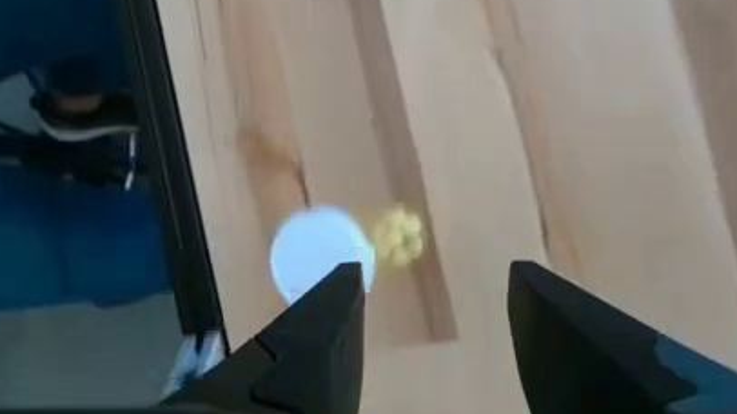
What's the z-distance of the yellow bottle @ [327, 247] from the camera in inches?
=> Roughly 6 inches from the viewpoint.
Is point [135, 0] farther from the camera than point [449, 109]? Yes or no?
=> yes
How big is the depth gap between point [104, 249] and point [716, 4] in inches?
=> Looks like 21 inches.
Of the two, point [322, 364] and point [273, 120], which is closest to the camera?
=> Should be point [322, 364].
